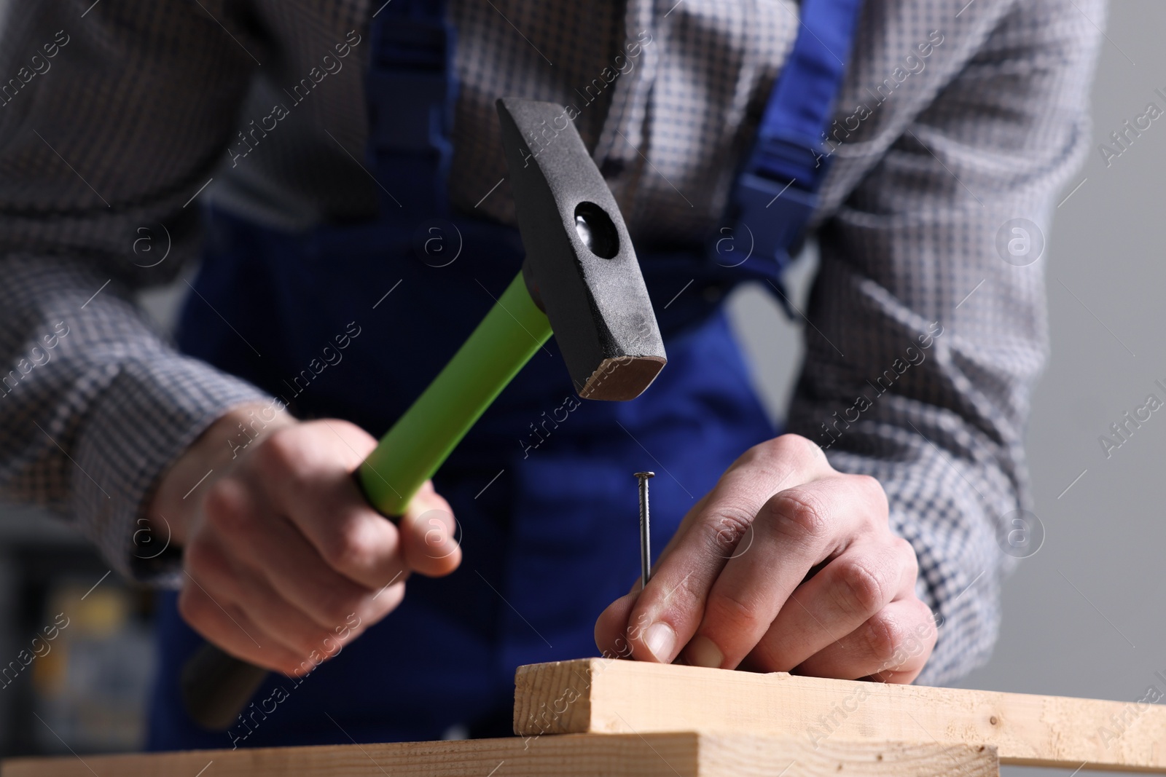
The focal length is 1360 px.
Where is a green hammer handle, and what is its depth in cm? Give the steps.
Pixel: (398, 468)
Edge pixels: (192, 716), (534, 304)
Apparent span = sqrt((534 - 192)**2 + (716 - 304)**2) = 535 px
True span ~ 20.5 cm
Distance = focal length * true span / apparent span = 1360 * 20.5 / 535 = 52.1 cm
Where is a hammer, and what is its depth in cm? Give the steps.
Pixel: (512, 331)
Edge pixels: (213, 727), (610, 191)
Apparent span = sqrt((610 - 213)**2 + (727 - 191)**2) = 667 px
True span ~ 23.4 cm
Distance = focal length * true span / apparent span = 1360 * 23.4 / 667 = 47.7 cm
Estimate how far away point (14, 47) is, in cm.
70.3
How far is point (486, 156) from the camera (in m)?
0.67
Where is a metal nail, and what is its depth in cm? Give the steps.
Pixel: (645, 529)
Edge pixels: (644, 472), (645, 585)
Apparent span = sqrt((645 - 644)**2 + (585 - 472)**2) = 113 px
True span ~ 4.0 cm
Distance = focal length * true span / apparent span = 1360 * 4.0 / 113 = 48.1 cm
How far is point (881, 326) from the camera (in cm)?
70.2
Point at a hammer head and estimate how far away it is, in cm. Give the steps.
Pixel: (580, 254)
Edge pixels: (524, 100), (631, 398)
Apparent span = sqrt((631 - 524)**2 + (398 - 100)**2) = 317 px
True span ~ 10.7 cm
Distance = focal length * true span / apparent span = 1360 * 10.7 / 317 = 45.9 cm
